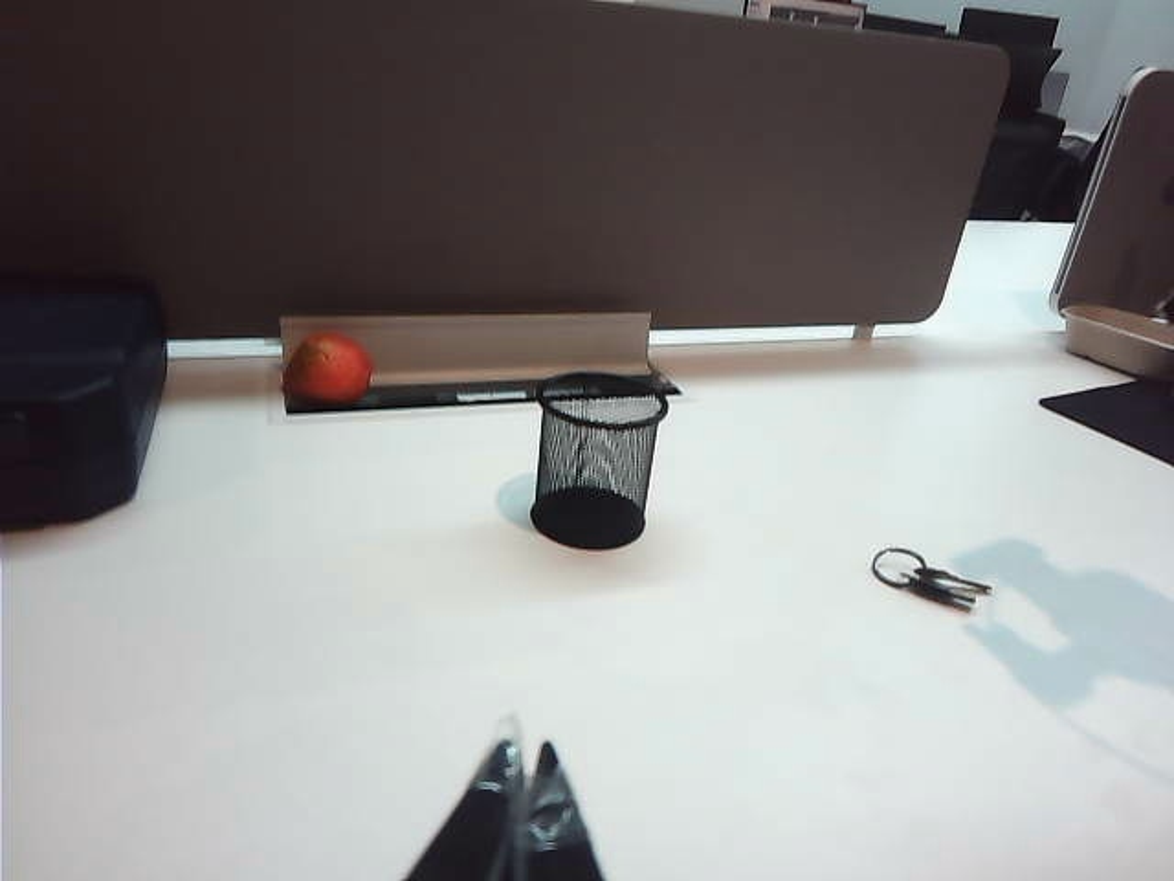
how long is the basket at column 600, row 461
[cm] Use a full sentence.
Measured along its longest side, the basket at column 600, row 461 is about 12.4 centimeters.

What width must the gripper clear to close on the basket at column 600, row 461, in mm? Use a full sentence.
The span of the basket at column 600, row 461 from edge to edge is 79 millimeters.

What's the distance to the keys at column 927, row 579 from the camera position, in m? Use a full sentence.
Along the camera's viewing axis, the keys at column 927, row 579 is 0.572 meters out.

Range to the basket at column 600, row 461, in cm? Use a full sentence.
Seen from the camera, the basket at column 600, row 461 lies at a depth of 54.7 centimeters.

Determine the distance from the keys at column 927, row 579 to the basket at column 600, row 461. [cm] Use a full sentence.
The keys at column 927, row 579 and the basket at column 600, row 461 sit about 23.9 centimeters from each other.

